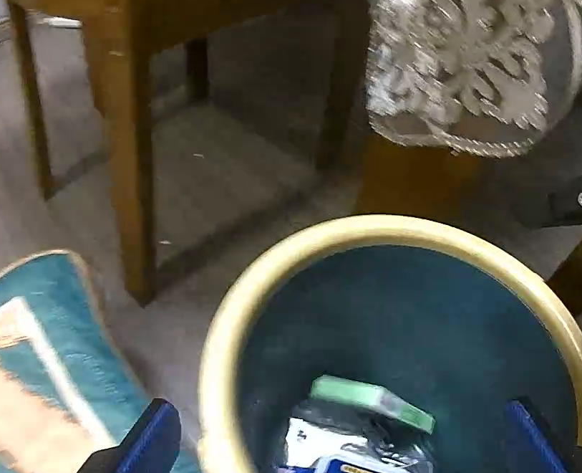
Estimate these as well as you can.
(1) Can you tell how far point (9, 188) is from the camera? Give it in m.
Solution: 0.694 m
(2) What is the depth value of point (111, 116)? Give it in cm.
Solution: 38.2 cm
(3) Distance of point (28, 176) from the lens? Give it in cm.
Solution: 71.6 cm
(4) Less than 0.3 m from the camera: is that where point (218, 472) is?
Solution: Yep
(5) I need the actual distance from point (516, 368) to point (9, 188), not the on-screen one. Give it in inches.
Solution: 32.5 in
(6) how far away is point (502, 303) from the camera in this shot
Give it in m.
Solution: 0.309 m
